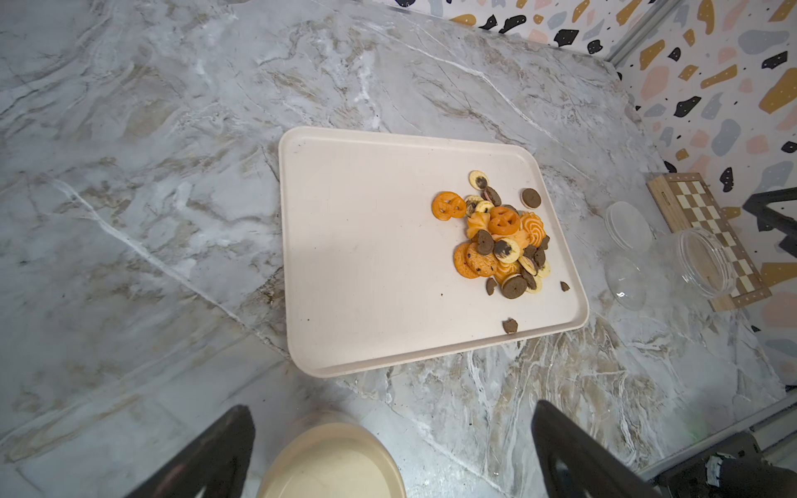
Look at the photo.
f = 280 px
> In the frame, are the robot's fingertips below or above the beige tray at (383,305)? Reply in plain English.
The robot's fingertips appear below the beige tray at (383,305) in the frame.
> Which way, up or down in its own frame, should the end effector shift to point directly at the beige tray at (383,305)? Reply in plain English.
Move the gripper down.
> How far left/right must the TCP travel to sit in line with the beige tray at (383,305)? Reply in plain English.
Looks like 0.4 inches left.
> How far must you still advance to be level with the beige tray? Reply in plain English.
Around 7.2 inches forward.
